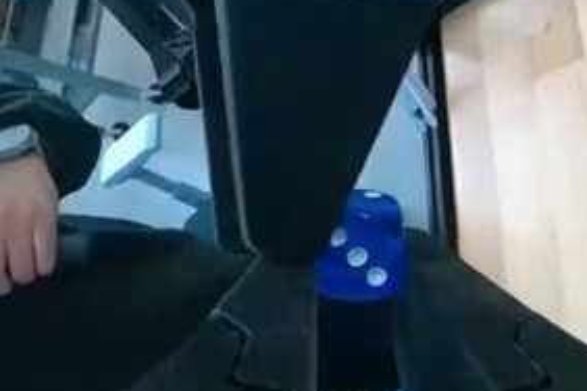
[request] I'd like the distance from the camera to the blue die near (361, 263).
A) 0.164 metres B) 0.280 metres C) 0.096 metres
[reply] C) 0.096 metres
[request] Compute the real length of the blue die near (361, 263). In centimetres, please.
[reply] 1.6 centimetres.
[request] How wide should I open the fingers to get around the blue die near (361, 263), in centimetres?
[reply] 1.1 centimetres.
